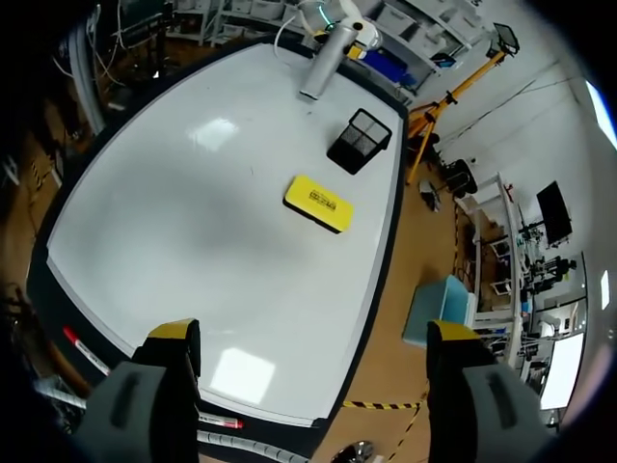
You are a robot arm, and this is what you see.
the yellow eraser at (313, 202) tip-to-tip length: 4.4 inches
the yellow eraser at (313, 202) distance to camera: 12.0 inches
